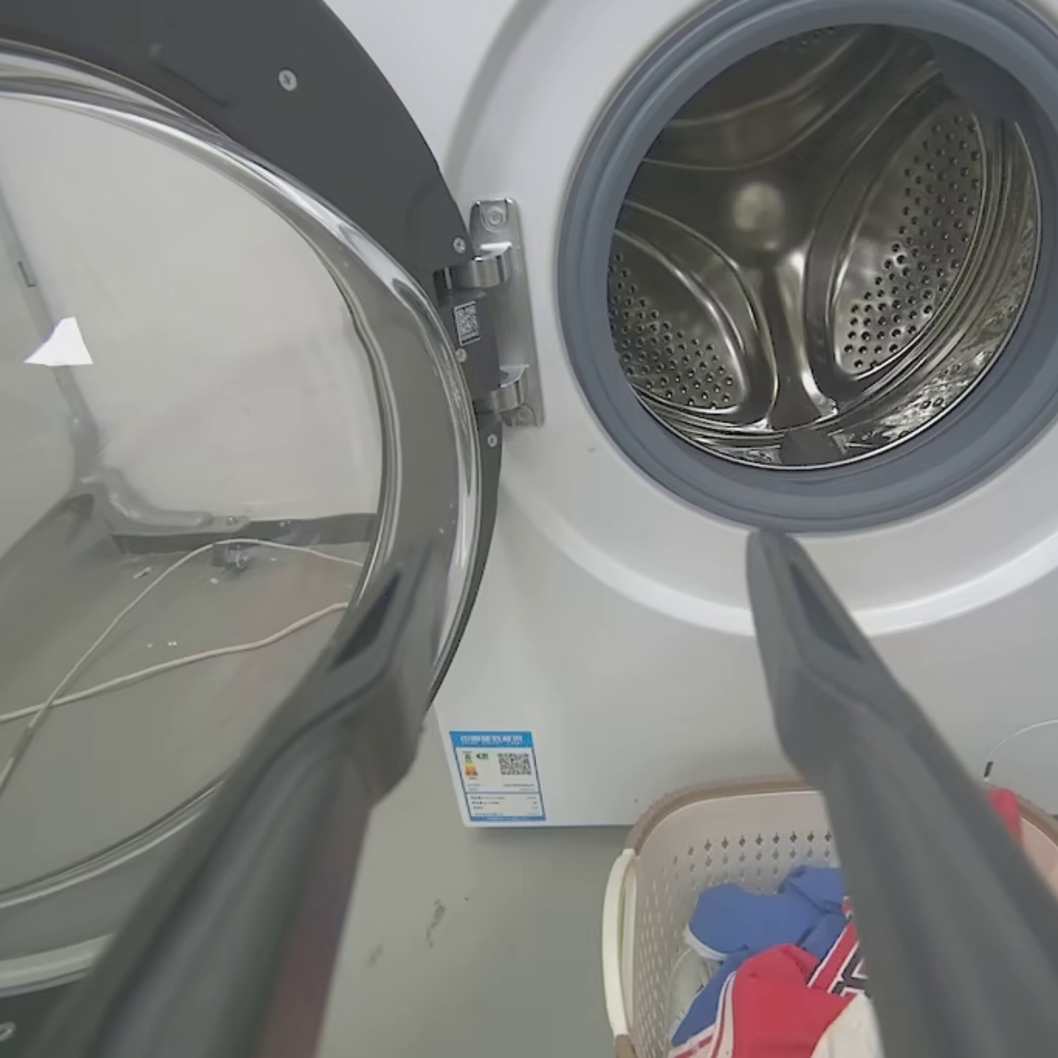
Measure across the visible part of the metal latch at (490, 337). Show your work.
Physical size ≈ 12.7 cm
Opposite edges: (473, 205), (501, 419)
Size in the image = sqrt((501 - 473)^2 + (419 - 205)^2) = 216 px
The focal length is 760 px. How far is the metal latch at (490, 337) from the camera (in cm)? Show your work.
Depth = focal length * physical size / size in the image = 760 * 12.7 / 216 = 44.7 cm
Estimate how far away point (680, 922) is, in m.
0.545
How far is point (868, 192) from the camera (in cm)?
76.6
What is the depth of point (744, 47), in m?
0.396
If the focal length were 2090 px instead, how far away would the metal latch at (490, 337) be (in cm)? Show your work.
Depth = focal length * physical size / size in the image = 2090 * 12.7 / 216 = 122.9 cm
